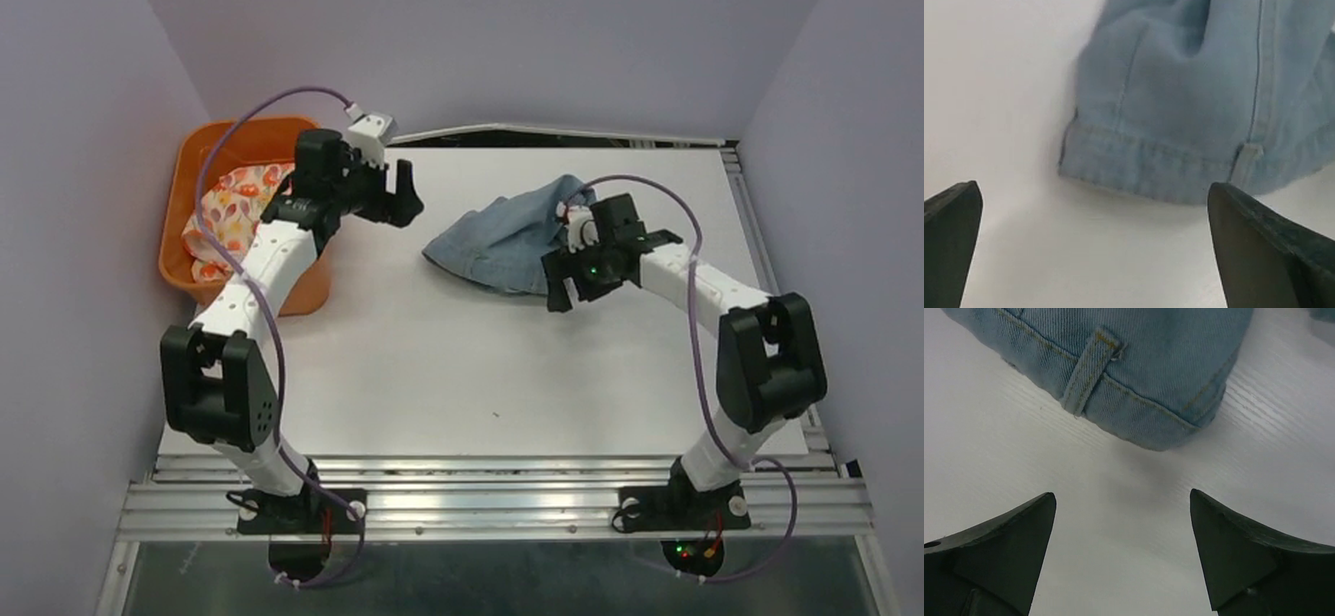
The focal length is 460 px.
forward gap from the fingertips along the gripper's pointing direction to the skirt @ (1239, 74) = 15.1 centimetres
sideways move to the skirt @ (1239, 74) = 9.3 centimetres right
